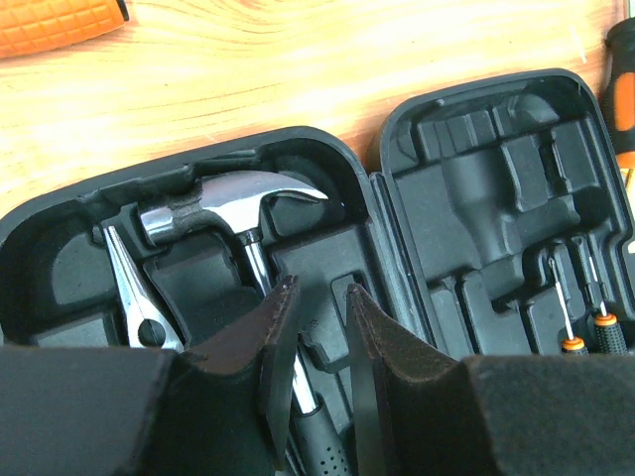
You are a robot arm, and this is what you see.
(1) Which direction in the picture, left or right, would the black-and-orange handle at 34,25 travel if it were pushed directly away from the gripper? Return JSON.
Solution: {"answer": "left"}
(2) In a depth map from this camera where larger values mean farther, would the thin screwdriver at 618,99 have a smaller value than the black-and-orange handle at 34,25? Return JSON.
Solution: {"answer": "no"}
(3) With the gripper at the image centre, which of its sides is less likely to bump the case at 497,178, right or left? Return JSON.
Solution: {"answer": "left"}
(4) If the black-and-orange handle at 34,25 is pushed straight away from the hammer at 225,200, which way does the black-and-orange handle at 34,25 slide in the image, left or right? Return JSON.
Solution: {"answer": "left"}
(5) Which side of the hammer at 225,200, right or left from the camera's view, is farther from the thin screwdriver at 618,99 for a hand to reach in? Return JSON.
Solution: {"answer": "left"}
